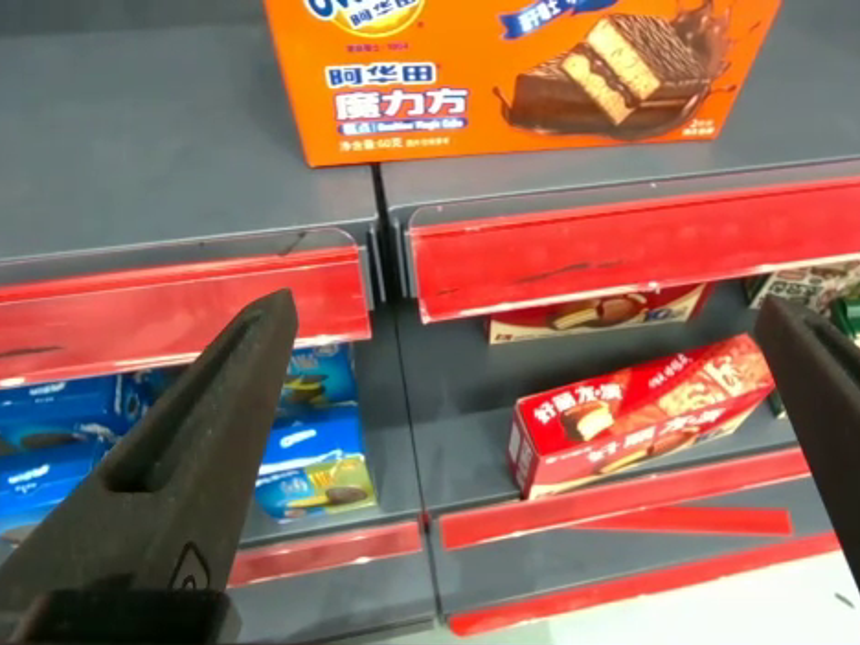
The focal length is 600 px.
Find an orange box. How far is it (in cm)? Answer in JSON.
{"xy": [519, 74], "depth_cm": 23.4}
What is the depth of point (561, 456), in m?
0.522
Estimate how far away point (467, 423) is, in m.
0.638
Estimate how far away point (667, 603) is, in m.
1.007
